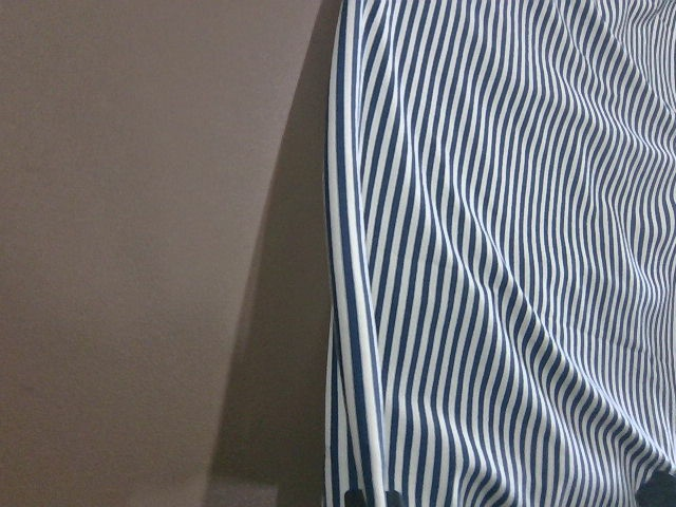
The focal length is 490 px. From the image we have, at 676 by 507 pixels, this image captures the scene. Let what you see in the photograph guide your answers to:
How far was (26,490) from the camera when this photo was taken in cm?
13.8

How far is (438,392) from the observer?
0.210 m

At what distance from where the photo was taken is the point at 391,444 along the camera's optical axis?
0.194 metres

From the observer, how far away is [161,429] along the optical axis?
0.516 feet

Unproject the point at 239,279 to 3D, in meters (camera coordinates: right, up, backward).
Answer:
(-0.036, -0.008, -0.177)

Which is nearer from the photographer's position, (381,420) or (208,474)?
(381,420)

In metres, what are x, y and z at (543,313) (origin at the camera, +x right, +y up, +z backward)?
(0.104, -0.029, -0.249)

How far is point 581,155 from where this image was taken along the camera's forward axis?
11.14 inches

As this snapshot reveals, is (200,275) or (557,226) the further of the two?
(557,226)

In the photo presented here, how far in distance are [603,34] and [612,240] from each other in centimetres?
13.3

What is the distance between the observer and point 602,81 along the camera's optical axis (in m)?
0.304

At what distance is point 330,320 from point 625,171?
22.3cm

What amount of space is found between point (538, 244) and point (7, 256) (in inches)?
9.02

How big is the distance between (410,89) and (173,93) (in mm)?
108

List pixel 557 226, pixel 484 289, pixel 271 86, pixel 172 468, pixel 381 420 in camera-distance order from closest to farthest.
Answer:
pixel 381 420 < pixel 172 468 < pixel 271 86 < pixel 484 289 < pixel 557 226

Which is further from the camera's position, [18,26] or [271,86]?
[271,86]

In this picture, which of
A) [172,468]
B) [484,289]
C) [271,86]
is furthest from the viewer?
[484,289]

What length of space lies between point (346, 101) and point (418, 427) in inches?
5.17

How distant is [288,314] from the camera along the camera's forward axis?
0.184 metres

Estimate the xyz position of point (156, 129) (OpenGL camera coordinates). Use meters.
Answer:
(-0.063, 0.044, -0.171)

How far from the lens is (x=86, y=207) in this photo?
15.6 centimetres

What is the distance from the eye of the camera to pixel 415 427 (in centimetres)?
19.9

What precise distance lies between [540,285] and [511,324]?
0.104ft
